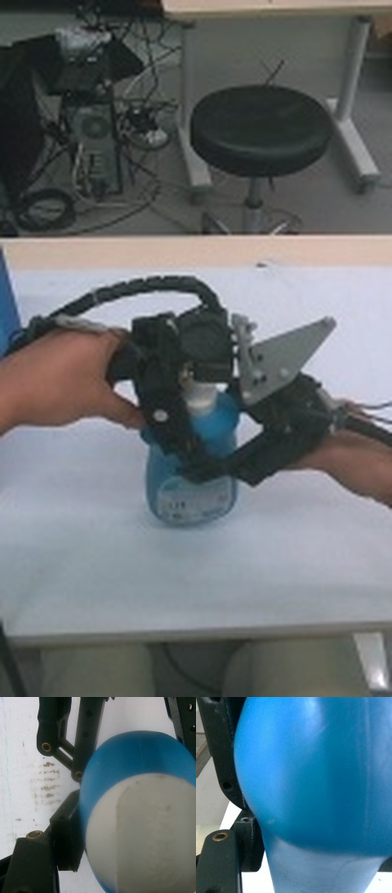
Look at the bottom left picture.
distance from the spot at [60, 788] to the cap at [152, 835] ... 22.8 cm
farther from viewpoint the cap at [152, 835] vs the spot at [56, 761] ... The spot at [56, 761]
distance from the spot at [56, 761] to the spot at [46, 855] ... 22.2 cm
